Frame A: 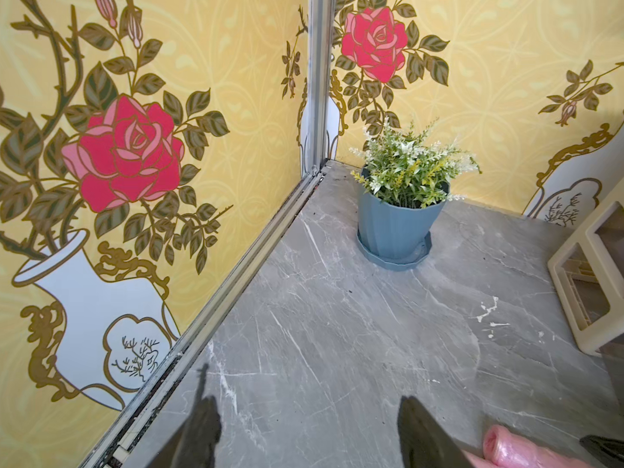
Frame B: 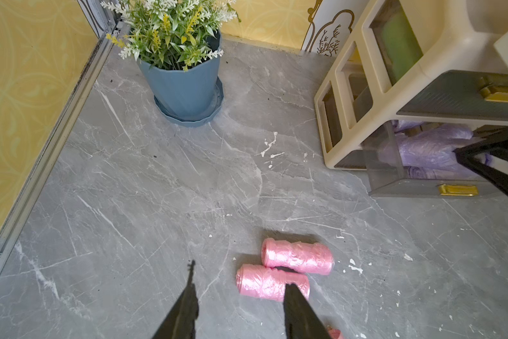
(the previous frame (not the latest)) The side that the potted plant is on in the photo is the right.
